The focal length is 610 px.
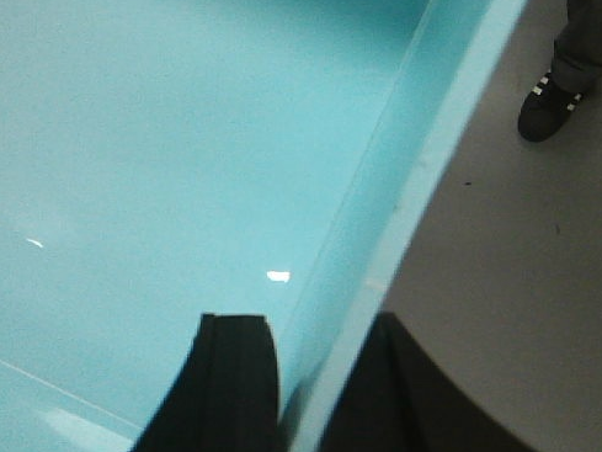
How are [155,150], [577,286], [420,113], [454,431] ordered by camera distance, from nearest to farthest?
[454,431]
[420,113]
[155,150]
[577,286]

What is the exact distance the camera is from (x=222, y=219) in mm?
176

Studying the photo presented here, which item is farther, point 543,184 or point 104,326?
point 543,184

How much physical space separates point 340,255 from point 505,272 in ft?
3.473

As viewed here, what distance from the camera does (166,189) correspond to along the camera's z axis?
6.91 inches

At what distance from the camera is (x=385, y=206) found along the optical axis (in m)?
0.110

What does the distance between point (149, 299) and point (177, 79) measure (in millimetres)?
66

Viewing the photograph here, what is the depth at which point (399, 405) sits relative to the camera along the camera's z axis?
8.6 centimetres

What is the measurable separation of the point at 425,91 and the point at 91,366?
0.446ft

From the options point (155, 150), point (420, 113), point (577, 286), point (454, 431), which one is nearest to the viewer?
point (454, 431)

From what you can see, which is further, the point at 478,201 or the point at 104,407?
the point at 478,201

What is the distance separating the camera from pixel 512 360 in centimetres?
111.1

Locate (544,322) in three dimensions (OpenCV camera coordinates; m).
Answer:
(0.436, 0.171, 1.110)

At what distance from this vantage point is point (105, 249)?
0.181m

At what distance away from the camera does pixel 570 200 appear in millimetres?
1178

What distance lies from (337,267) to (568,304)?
1.093 m

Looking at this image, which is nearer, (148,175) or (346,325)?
(346,325)

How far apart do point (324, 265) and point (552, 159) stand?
115.5cm

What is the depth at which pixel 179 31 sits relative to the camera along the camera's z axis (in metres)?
0.177

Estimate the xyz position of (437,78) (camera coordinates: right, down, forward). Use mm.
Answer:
(27, -29, 118)

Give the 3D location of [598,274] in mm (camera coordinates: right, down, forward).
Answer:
(567, 91, 1178)

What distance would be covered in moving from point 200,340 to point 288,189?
82mm

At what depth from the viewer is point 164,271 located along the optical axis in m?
0.180
